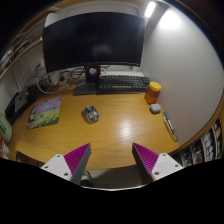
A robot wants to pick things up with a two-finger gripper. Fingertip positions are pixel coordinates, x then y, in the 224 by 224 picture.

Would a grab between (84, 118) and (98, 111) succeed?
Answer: Yes

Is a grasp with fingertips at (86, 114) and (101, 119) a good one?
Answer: No

